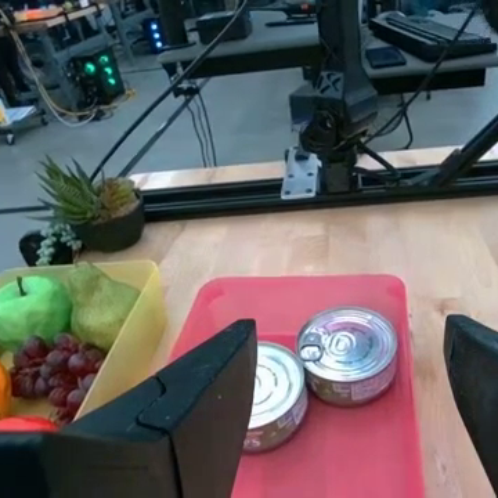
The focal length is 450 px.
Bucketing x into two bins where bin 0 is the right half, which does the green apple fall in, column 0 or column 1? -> Column 1.
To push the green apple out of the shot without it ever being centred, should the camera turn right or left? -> Right.
